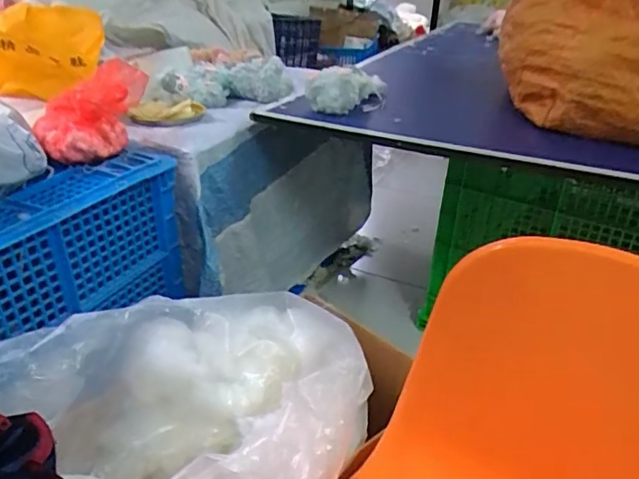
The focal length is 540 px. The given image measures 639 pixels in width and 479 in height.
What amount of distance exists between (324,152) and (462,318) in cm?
77.4

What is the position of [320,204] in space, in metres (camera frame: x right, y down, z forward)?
(0.001, -0.095, 1.460)

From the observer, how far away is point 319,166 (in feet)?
4.364

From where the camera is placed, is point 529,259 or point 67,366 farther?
point 67,366

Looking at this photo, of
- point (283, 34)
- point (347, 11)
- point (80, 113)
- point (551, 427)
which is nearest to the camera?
point (551, 427)

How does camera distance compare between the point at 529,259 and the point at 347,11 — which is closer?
the point at 529,259

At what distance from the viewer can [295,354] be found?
0.706 m

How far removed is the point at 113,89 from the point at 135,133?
0.087 m

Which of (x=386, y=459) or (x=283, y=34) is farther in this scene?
(x=283, y=34)

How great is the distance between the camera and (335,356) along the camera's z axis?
24.44 inches

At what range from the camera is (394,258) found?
149.6cm

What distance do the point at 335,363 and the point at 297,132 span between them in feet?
1.424

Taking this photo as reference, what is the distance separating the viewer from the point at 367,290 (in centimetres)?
147.4

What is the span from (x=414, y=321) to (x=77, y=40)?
94.8cm

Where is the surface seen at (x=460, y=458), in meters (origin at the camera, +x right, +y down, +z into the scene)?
(0.149, 0.233, 0.580)

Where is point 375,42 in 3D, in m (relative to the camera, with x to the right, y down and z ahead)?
(0.253, -0.899, 2.470)

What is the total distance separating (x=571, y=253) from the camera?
18.65 inches

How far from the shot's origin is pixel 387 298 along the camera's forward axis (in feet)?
4.689

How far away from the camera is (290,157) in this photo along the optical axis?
3.281 ft

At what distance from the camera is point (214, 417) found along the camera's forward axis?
2.131 feet

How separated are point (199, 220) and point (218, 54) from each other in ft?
1.546

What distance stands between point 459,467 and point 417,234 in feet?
3.795

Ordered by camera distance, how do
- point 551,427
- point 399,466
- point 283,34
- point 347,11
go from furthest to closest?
point 347,11 → point 283,34 → point 399,466 → point 551,427
